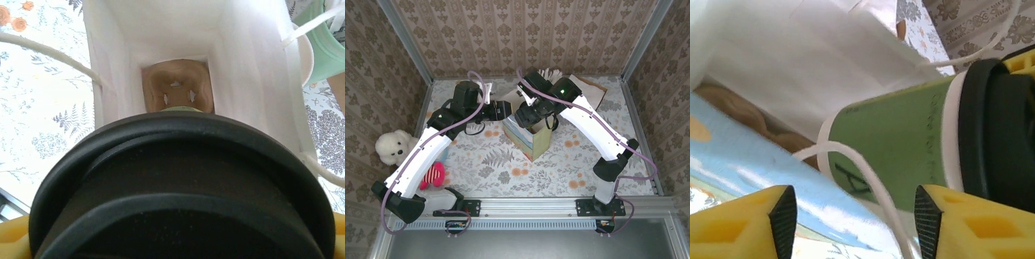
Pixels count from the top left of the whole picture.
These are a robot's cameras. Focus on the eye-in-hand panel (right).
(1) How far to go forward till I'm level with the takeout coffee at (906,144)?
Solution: approx. 4.0cm
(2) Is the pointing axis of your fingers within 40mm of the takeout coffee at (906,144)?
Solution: yes
